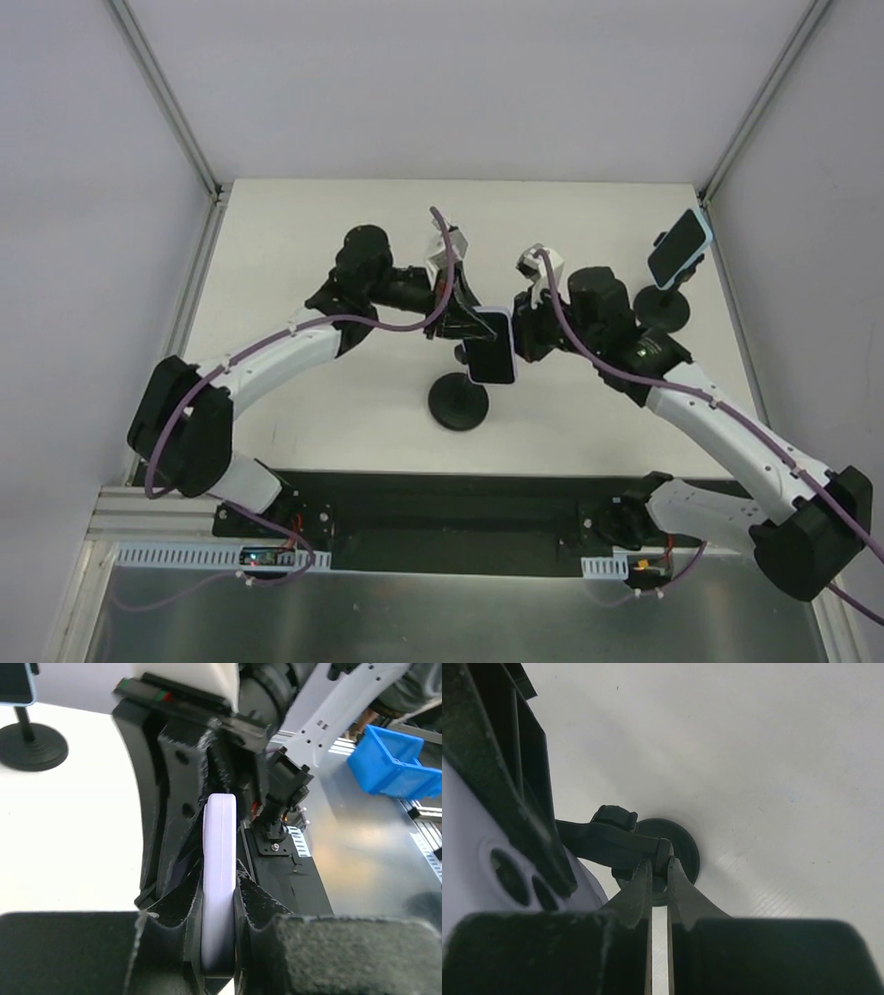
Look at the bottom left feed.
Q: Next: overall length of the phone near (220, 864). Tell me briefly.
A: It comes to about 0.067 m.
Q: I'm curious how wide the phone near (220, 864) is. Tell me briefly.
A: My estimate is 0.012 m.
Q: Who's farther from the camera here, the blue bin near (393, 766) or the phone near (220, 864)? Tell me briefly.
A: The blue bin sits farther back.
